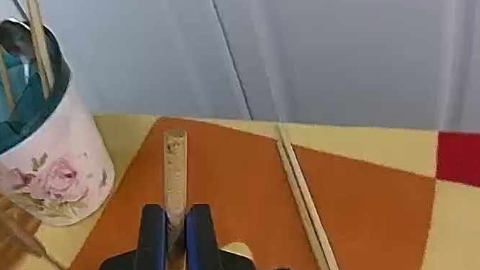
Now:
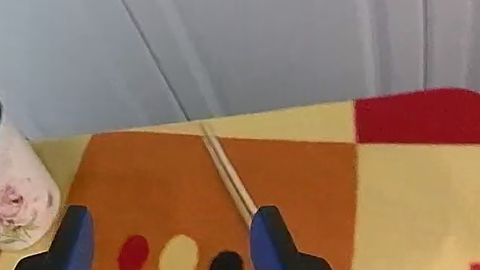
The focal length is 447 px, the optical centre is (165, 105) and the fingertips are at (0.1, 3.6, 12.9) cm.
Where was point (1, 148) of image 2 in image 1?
[62, 118]
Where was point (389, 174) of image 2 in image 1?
[464, 217]
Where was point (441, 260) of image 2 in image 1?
out of view
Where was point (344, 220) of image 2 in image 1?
[411, 257]
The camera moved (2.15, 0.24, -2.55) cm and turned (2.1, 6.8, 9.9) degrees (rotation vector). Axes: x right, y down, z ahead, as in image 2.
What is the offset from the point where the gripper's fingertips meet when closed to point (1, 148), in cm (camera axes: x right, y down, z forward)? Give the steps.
Match in image 1: (62, 118)
Lens distortion: too large to triangulate
Estimated depth ≈ 33.3 cm
Right of the camera ≈ -12.9 cm
Down from the camera ≈ 3.4 cm
Offset = (right, down, depth) - fingertips = (-12.9, 3.4, 33.3) - (0.1, 3.6, 12.9) = (-13.0, -0.2, 20.4) cm
Between the fingers? no
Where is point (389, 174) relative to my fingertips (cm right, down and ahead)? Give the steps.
Match in image 1: (464, 217)
Lens distortion: too large to triangulate
Estimated depth ≈ 29.9 cm
Right of the camera ≈ 16.6 cm
Down from the camera ≈ 5.1 cm
Offset = (right, down, depth) - fingertips = (16.6, 5.1, 29.9) - (0.1, 3.6, 12.9) = (16.5, 1.5, 17.0) cm
Between the fingers? no
